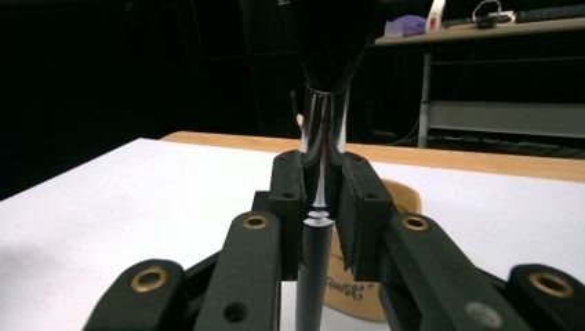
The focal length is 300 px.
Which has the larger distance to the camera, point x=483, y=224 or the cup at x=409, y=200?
point x=483, y=224
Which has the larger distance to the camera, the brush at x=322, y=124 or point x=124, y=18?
point x=124, y=18
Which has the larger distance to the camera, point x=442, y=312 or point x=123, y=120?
point x=123, y=120
